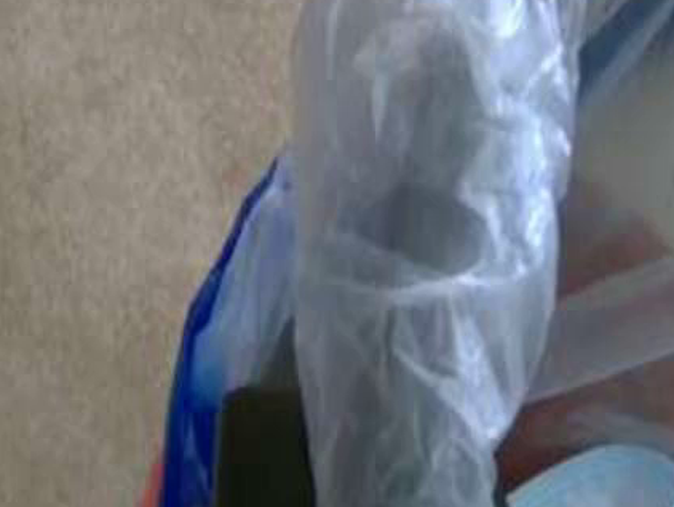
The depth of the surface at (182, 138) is 61 centimeters.
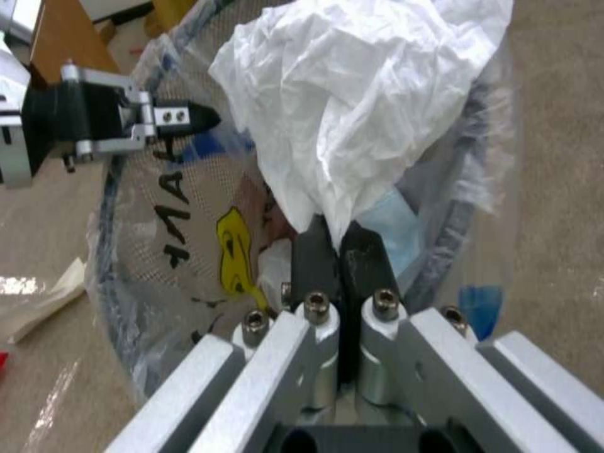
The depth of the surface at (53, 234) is 97 centimeters.
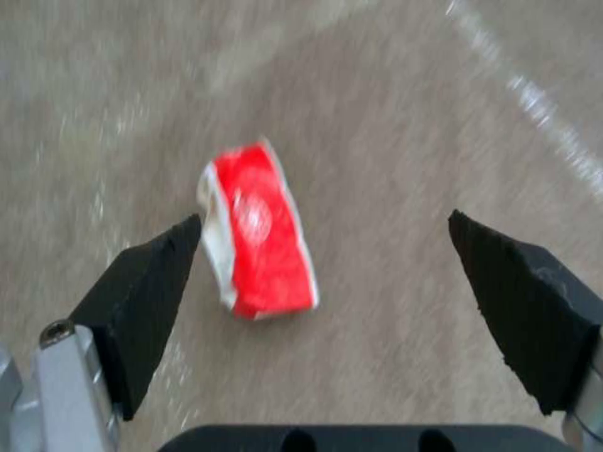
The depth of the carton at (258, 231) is 30 centimeters.
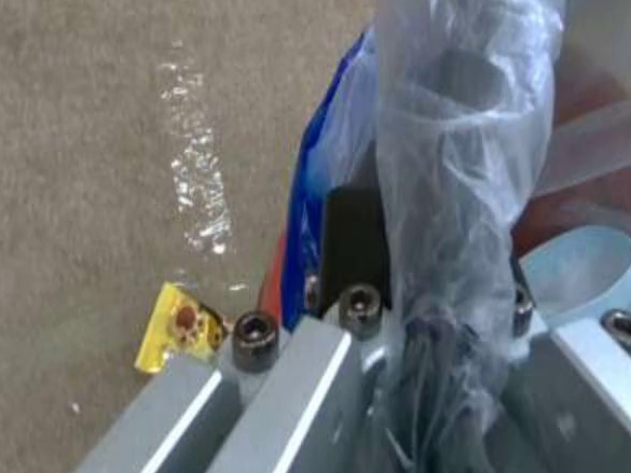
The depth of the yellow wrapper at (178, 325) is 44 centimeters.
